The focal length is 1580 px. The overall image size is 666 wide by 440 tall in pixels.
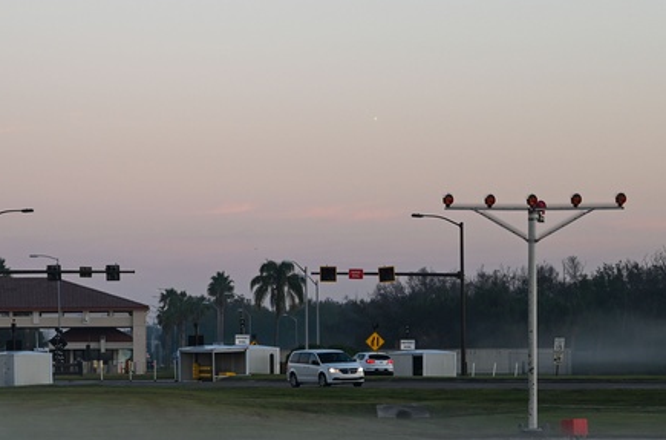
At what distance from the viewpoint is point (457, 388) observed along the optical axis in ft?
230

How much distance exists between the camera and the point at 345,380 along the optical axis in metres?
77.4

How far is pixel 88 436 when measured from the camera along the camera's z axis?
3811 centimetres

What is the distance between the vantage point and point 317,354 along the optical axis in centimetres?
7937

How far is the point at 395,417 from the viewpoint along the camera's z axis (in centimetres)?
4936

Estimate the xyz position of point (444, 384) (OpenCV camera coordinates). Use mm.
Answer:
(5475, 8113, 79353)

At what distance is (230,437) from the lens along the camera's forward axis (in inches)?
1493

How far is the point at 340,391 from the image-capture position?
228 ft

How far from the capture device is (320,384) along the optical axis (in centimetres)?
7813

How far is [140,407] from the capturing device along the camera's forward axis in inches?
2157

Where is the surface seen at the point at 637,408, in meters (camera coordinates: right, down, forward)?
(9.90, 6.17, 53.18)

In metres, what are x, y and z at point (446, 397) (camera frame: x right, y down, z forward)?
(4.27, 6.77, 61.09)
